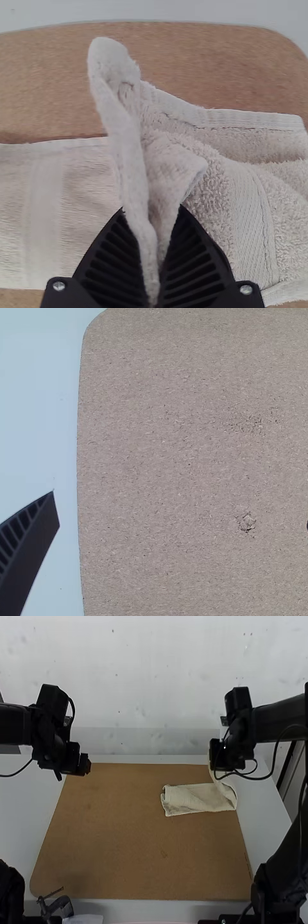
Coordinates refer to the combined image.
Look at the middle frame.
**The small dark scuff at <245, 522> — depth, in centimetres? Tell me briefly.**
From the viewpoint of this photo, the small dark scuff at <245, 522> is 23.6 centimetres away.

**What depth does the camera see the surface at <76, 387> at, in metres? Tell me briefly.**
Looking through the camera, the surface at <76, 387> is about 0.271 metres away.

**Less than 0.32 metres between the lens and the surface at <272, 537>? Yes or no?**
Yes

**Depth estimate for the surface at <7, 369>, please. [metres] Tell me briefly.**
Seen from the camera, the surface at <7, 369> lies at a depth of 0.285 metres.

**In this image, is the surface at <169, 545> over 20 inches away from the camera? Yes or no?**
No

